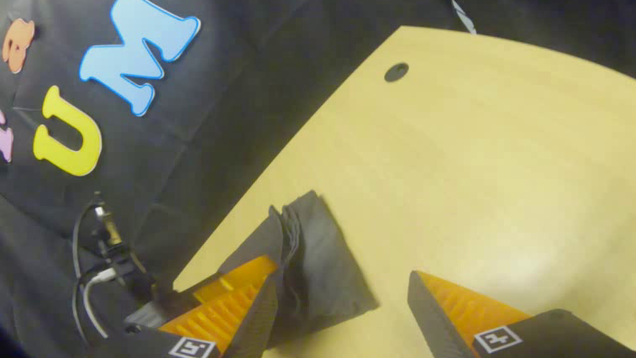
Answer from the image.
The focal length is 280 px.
Point column 474, row 339 lies at roughly 68 mm from the camera.
For point column 291, row 54 versus point column 391, row 50, the deeper object is point column 291, row 54.
The depth at point column 446, row 184 is 294 mm.
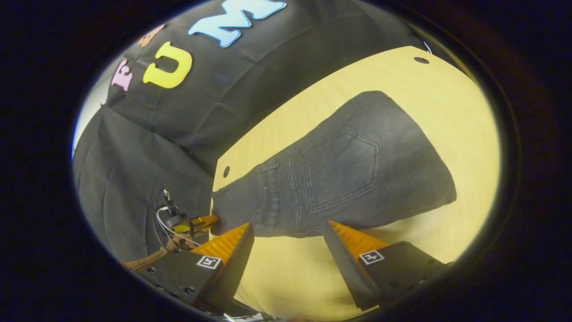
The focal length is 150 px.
Point column 174, row 171 lies at roughly 812 mm from the camera.
For point column 181, row 100 versus point column 321, row 128, the deeper object is point column 181, row 100.
The depth at point column 277, row 98 is 602 mm.
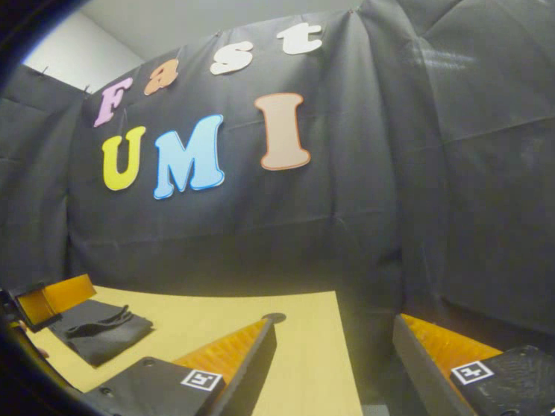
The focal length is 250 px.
Point column 153, row 288 lies at roughly 864 mm from the camera.
For point column 300, row 295 versus point column 295, row 290, the deeper object is point column 295, row 290.
The depth at point column 157, row 213 is 867 mm.
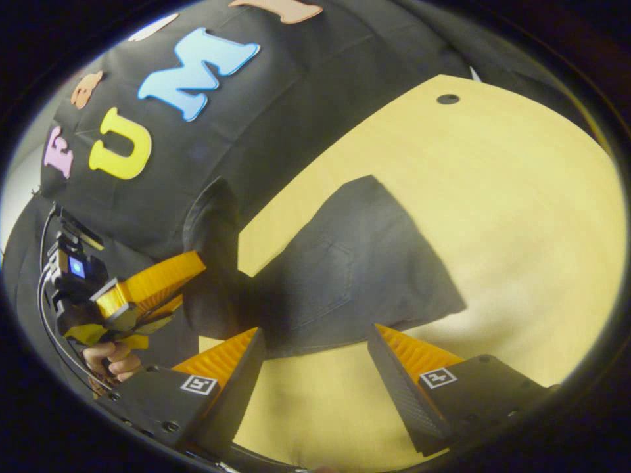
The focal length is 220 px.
Point column 459, row 246 lies at roughly 207 mm from the camera.
For point column 333, row 238 versus point column 304, row 130, the deeper object is point column 304, row 130.
The depth at point column 485, row 246 is 183 mm.
